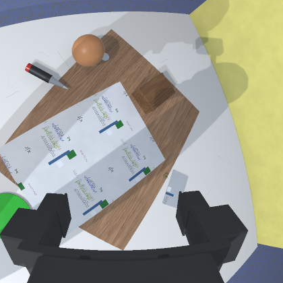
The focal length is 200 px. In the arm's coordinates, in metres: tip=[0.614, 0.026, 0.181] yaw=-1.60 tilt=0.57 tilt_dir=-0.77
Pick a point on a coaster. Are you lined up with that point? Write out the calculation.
Coaster: at (2, 211)
Going straight down, the gripper lands at: (68, 177)
Gap right in the picture ≈ -0.130 m
Gap up in the picture ≈ -0.068 m
Picture right, in the arm's axes = (cos(yaw), sin(yaw)) = (cos(-1.60), sin(-1.60)) = (-0.029, -1.000)
Picture up, in the arm's axes = (-sin(yaw), cos(yaw)) = (1.000, -0.029)
Move = gap right × picture right + gap up × picture up = -0.130 × (-0.029, -1.000) + (-0.068) × (1.000, -0.029) = (-0.064, 0.132) m
Target = tip + move = (0.614, 0.026) + (-0.064, 0.132) = (0.550, 0.158) m
Length of the move = √((-0.064)² + 0.132²) = 0.147 m
Lined up (within 0.02 m)? 0.147 ≥ 0.02, so no
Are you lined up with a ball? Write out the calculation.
Ball: at (88, 50)
Going straight down, the gripper lands at: (68, 177)
Gap right in the picture ≈ 0.020 m
Gap up in the picture ≈ 0.237 m
Picture right, in the arm's axes = (cos(yaw), sin(yaw)) = (cos(-1.60), sin(-1.60)) = (-0.029, -1.000)
Picture up, in the arm's axes = (-sin(yaw), cos(yaw)) = (1.000, -0.029)
Move = gap right × picture right + gap up × picture up = 0.020 × (-0.029, -1.000) + 0.237 × (1.000, -0.029) = (0.236, -0.027) m
Target = tip + move = (0.614, 0.026) + (0.236, -0.027) = (0.850, -0.001) m
Length of the move = √(0.236² + (-0.027)²) = 0.238 m
Lined up (within 0.02 m)? 0.238 ≥ 0.02, so no
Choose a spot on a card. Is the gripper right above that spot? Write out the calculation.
Card: at (174, 188)
Going straight down, the gripper lands at: (68, 177)
Gap right in the picture ≈ 0.249 m
Gap up in the picture ≈ -0.039 m
Picture right, in the arm's axes = (cos(yaw), sin(yaw)) = (cos(-1.60), sin(-1.60)) = (-0.029, -1.000)
Picture up, in the arm's axes = (-sin(yaw), cos(yaw)) = (1.000, -0.029)
Move = gap right × picture right + gap up × picture up = 0.249 × (-0.029, -1.000) + (-0.039) × (1.000, -0.029) = (-0.046, -0.248) m
Target = tip + move = (0.614, 0.026) + (-0.046, -0.248) = (0.568, -0.222) m
Length of the move = √((-0.046)² + (-0.248)²) = 0.252 m
Lined up (within 0.02 m)? 0.252 ≥ 0.02, so no
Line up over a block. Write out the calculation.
Block: at (153, 93)
Going straight down, the gripper lands at: (68, 177)
Gap right in the picture ≈ 0.175 m
Gap up in the picture ≈ 0.176 m
Picture right, in the arm's axes = (cos(yaw), sin(yaw)) = (cos(-1.60), sin(-1.60)) = (-0.029, -1.000)
Picture up, in the arm's axes = (-sin(yaw), cos(yaw)) = (1.000, -0.029)
Move = gap right × picture right + gap up × picture up = 0.175 × (-0.029, -1.000) + 0.176 × (1.000, -0.029) = (0.171, -0.180) m
Target = tip + move = (0.614, 0.026) + (0.171, -0.180) = (0.785, -0.154) m
Length of the move = √(0.171² + (-0.180)²) = 0.248 m
Lined up before the move (within 0.02 m)? 0.248 ≥ 0.02, so no
